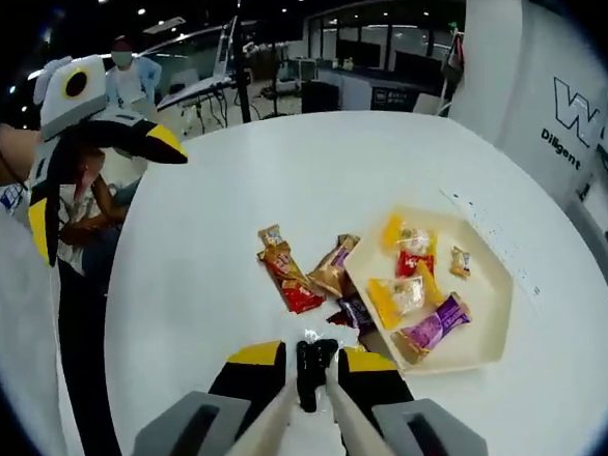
Please report the distance between the lens and the surface at x=340, y=406. (in inches) Number only.
=> 2.2
How far back from the lens is the cream hexagonal tray at pixel x=484, y=345? (in inches) Number only.
=> 5.7
